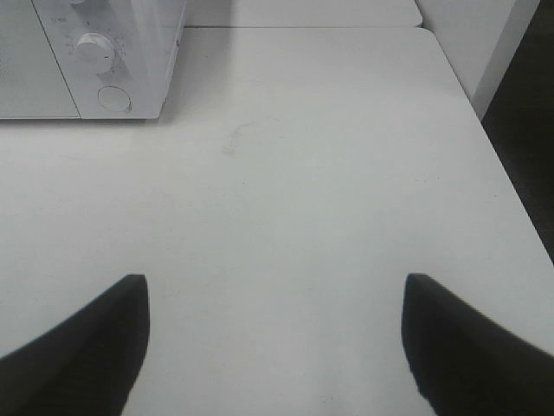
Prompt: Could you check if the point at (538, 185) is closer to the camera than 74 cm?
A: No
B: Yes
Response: A: No

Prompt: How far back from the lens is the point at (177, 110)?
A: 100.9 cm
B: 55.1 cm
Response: B: 55.1 cm

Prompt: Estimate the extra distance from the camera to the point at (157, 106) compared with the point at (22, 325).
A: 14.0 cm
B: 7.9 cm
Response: A: 14.0 cm

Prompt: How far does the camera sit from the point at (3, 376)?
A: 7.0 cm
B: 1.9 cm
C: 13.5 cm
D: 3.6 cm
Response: A: 7.0 cm

